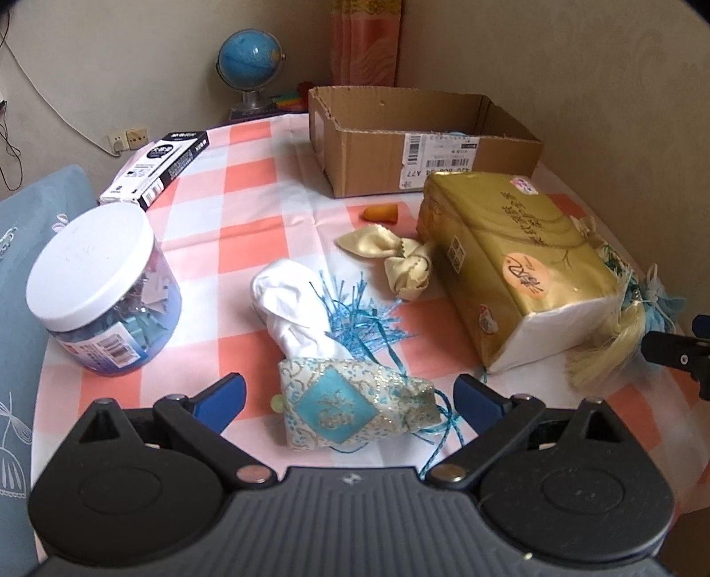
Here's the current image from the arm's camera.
the spot at (x=507, y=261) vs the spot at (x=472, y=418) nearer ... The spot at (x=472, y=418).
the spot at (x=199, y=129) z distance from camera ... 104.3 cm.
the spot at (x=520, y=222) camera depth ... 18.5 cm.
nearest to cam (the spot at (x=458, y=245)|the spot at (x=449, y=464)) ... The spot at (x=449, y=464).
direct distance the spot at (x=520, y=222)–the spot at (x=507, y=261) ... 4.2 cm.
